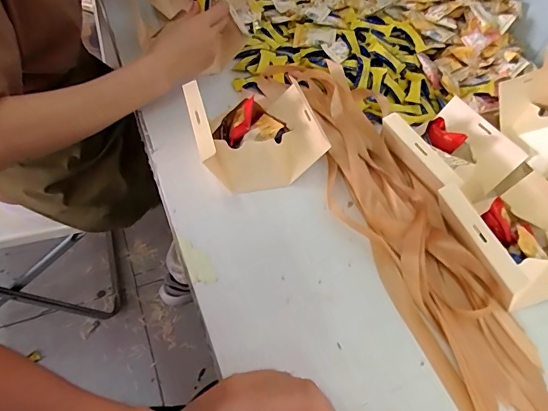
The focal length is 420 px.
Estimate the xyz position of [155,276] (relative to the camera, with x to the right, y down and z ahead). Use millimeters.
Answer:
(-335, 195, 1208)

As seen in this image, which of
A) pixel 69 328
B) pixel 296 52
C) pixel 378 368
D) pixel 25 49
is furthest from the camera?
pixel 69 328

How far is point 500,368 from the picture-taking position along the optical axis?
423 mm

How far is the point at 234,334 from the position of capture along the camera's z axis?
0.406 meters

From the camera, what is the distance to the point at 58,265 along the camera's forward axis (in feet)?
3.726

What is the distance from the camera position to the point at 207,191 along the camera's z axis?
19.21 inches

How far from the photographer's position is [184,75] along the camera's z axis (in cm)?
53.5

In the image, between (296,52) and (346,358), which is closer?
(346,358)

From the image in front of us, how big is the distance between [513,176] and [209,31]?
437 millimetres

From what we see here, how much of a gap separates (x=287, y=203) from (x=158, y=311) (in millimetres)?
754

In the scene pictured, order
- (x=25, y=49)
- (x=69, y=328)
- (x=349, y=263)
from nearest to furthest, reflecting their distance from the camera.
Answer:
(x=349, y=263)
(x=25, y=49)
(x=69, y=328)

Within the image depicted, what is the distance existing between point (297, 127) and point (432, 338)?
27.7 cm

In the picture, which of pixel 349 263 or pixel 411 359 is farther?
pixel 349 263

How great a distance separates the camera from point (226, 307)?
41.7 cm

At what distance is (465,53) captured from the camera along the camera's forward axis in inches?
26.98

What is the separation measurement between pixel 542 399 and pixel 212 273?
329 millimetres

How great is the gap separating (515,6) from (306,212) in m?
0.588

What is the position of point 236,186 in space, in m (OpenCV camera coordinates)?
(-0.045, -0.024, 0.500)

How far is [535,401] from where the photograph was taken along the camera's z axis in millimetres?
410

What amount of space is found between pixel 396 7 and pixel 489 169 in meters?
0.342

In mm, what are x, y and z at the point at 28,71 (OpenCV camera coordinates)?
(-331, -181, 550)

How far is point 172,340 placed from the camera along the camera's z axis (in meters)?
1.104

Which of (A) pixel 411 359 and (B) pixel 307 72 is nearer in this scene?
(A) pixel 411 359
